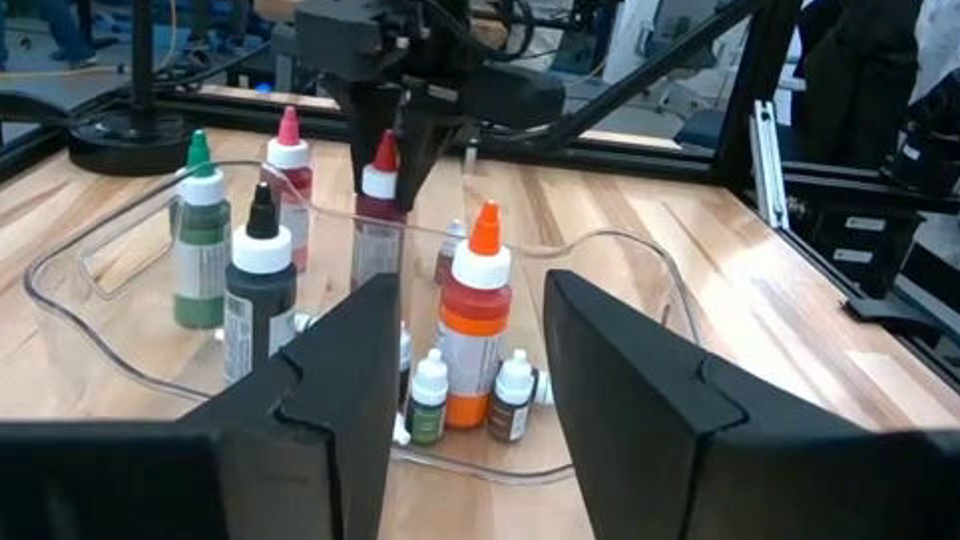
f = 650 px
Tip to tip, the green bottle at column 200, row 208 measures about 12.0cm.
The true width of the green bottle at column 200, row 208 is 3.3cm.
Looking through the camera, the green bottle at column 200, row 208 is about 36.6cm away.
